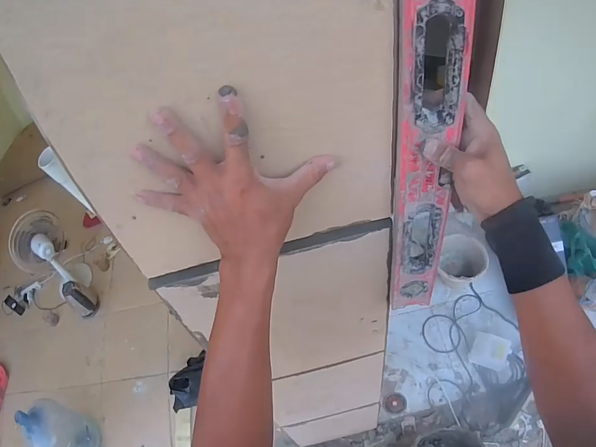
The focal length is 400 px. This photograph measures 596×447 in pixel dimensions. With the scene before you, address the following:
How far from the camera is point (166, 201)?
0.378m

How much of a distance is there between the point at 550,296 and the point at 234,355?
0.311m

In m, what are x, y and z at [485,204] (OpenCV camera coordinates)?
(0.180, -0.023, 0.353)

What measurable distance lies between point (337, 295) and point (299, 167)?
279 mm

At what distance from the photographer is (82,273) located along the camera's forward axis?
2143mm

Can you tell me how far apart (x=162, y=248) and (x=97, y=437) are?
5.097ft

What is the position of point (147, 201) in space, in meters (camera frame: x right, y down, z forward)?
(-0.153, -0.025, 0.383)

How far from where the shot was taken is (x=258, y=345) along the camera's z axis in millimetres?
362

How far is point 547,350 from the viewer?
31.5 cm

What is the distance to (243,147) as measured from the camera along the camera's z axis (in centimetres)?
33.9

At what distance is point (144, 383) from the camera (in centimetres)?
164.9

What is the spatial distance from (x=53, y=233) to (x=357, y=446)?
75.35 inches

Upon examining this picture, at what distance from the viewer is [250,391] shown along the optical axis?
34.9 cm

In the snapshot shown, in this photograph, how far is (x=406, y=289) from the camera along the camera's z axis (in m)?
0.570

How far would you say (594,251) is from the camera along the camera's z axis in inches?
57.69

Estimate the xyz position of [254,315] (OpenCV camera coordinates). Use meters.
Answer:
(-0.041, 0.084, 0.360)
